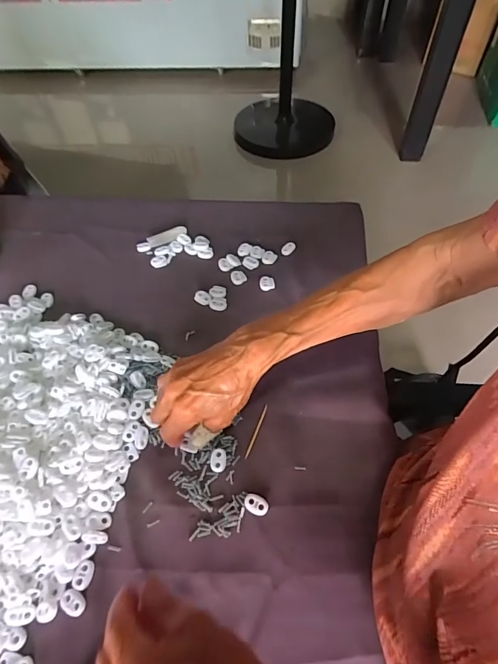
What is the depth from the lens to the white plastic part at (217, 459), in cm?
40.3
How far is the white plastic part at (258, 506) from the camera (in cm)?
37.2
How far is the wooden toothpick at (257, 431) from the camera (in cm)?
42.1
